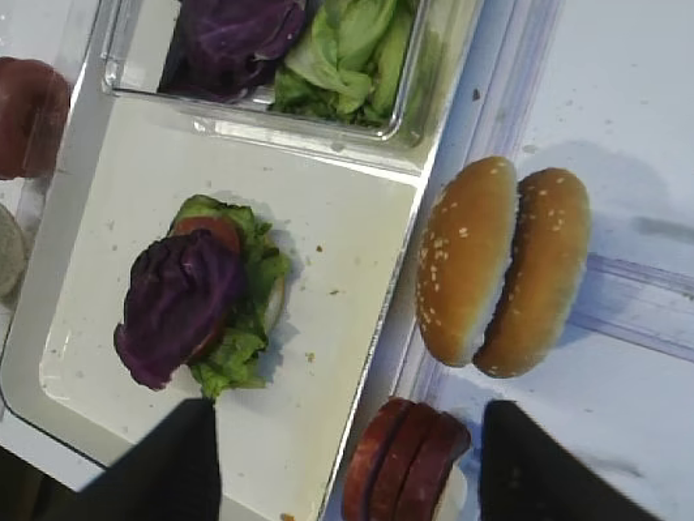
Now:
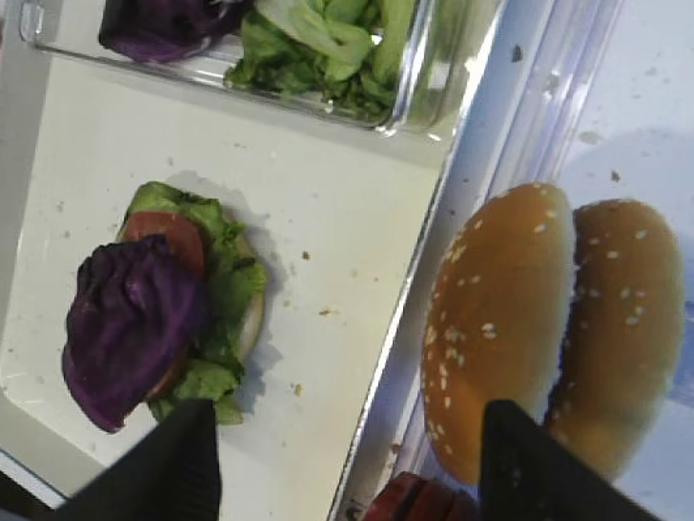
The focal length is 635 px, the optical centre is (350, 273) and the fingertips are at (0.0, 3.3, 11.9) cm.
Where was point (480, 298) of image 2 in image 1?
[457, 214]
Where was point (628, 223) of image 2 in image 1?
[553, 175]
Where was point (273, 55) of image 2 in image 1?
[298, 96]
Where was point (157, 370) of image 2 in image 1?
[203, 328]
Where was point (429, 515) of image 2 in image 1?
[422, 419]
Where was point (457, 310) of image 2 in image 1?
[442, 227]
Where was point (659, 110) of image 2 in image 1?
[576, 128]
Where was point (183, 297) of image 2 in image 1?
[226, 270]
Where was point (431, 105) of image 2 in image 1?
[415, 131]
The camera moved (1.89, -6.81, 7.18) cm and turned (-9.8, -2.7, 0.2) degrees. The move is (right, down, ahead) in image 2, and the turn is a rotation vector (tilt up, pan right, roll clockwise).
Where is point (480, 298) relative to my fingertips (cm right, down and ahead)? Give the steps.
Same point in image 1: (457, 214)
Lens distortion: small
Corrected for the turn = (457, 214) rotated by (9.8, 2.7, -0.2) degrees = (492, 100)
Parallax in y = 100 - 298 = -198 px
Pixels from centre = 100 - 273 = -173 px
Depth = (focal length · move down - pixels from centre · move ahead) / parallax = (635 · (-6.81) - (-173) · 7.18) / (-198) = (-4324.35 - (-1242.14)) / (-198) = -3082.21 / (-198) = 15.6 cm
Right of the camera = (x - centre x) · depth / focal length = (480 - 350) · 15.6 / 635 = 3.2 cm
Down from the camera = (y - centre y) · depth / focal length = (298 - 273) · 15.6 / 635 = 0.6 cm
From the fingertips = (right, down, depth) - fingertips = (3.2, 0.6, 15.6) - (0.0, 3.3, 11.9) = (3.2, -2.7, 3.7) cm
Would the fingertips close on that exact spot? no
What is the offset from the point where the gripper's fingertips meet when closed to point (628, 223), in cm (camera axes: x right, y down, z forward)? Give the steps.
Same point in image 1: (553, 175)
Lens distortion: small
Corrected for the turn = (553, 175) rotated by (9.8, 2.7, -0.2) degrees = (596, 56)
Parallax in y = 56 - 223 = -167 px
Pixels from centre = 56 - 273 = -217 px
Depth = (focal length · move down - pixels from centre · move ahead) / parallax = (635 · (-6.81) - (-217) · 7.18) / (-167) = (-4324.35 - (-1558.06)) / (-167) = -2766.29 / (-167) = 16.6 cm
Right of the camera = (x - centre x) · depth / focal length = (628 - 350) · 16.6 / 635 = 7.3 cm
Down from the camera = (y - centre y) · depth / focal length = (223 - 273) · 16.6 / 635 = -1.3 cm
From the fingertips = (right, down, depth) - fingertips = (7.3, -1.3, 16.6) - (0.0, 3.3, 11.9) = (7.3, -4.6, 4.7) cm
Would the fingertips close on that exact spot? no
